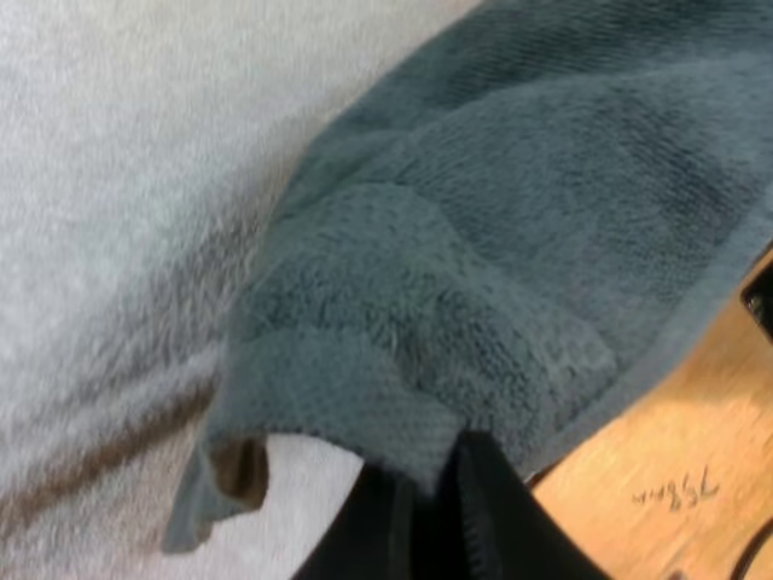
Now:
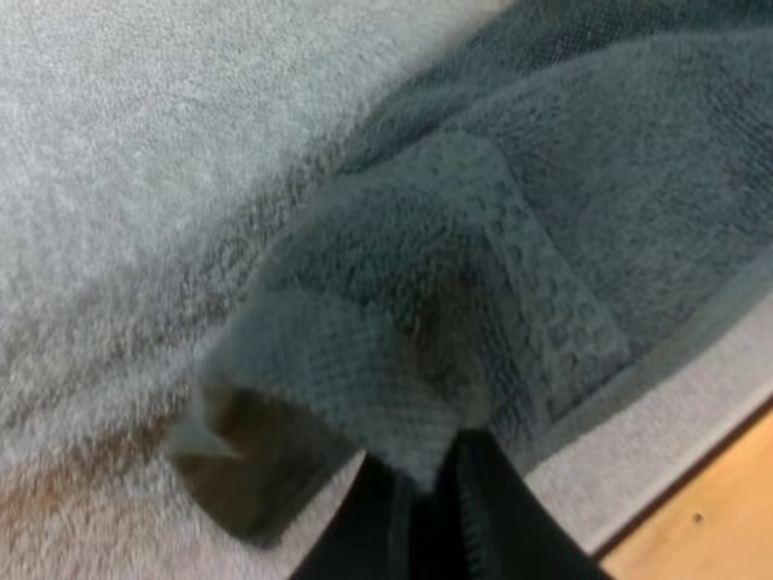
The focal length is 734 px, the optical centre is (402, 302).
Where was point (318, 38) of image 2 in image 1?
[173, 166]
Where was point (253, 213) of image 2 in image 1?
[119, 311]
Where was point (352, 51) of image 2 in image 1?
[202, 176]
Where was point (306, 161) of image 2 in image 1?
[165, 266]
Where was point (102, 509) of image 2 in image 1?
out of view
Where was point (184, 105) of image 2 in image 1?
[57, 225]
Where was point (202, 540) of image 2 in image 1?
out of view
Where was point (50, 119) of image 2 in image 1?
out of view
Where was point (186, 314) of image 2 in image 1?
[60, 401]
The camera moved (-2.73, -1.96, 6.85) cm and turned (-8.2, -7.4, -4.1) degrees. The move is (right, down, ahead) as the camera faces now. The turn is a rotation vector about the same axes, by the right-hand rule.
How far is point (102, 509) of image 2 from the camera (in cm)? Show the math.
In image 1: out of view, so can't triangulate
Depth by eye ≈ 27.9 cm
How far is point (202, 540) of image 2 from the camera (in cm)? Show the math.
In image 1: out of view, so can't triangulate
Depth by eye ≈ 28.7 cm
